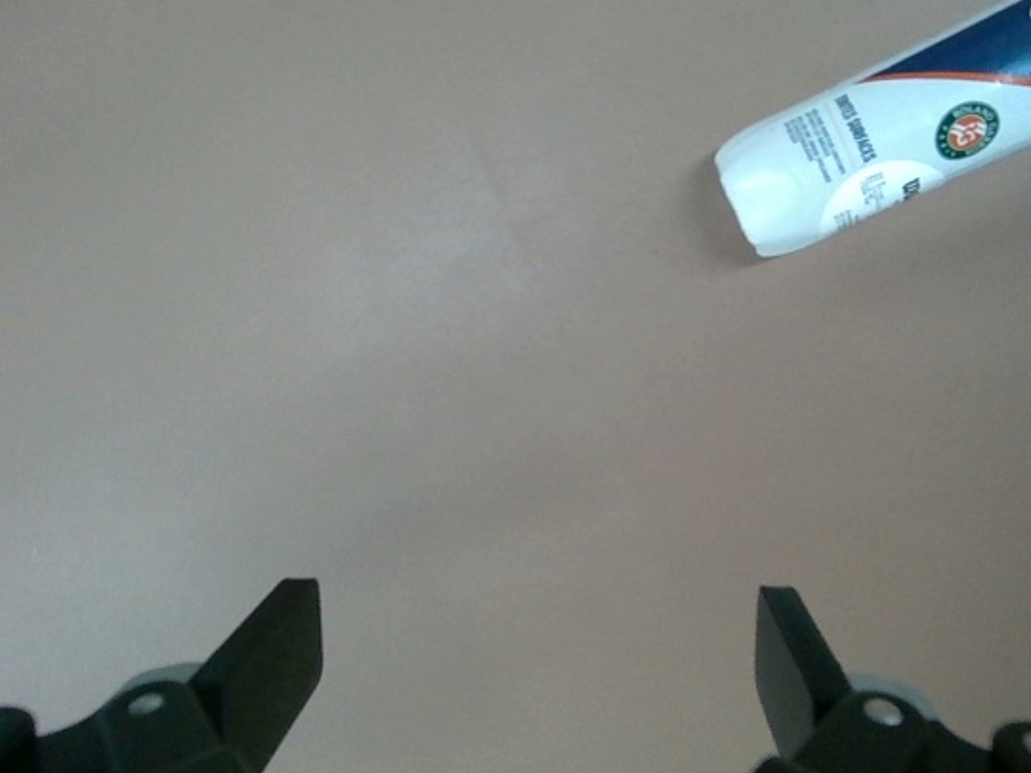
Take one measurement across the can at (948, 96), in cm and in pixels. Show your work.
Physical span: about 6.8 cm
Edge pixels: (923, 45), (982, 164)
Apparent span = sqrt((982 - 923)^2 + (164 - 45)^2) = 133 px
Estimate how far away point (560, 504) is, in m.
0.552
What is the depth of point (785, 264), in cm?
46.9
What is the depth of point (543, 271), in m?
0.509
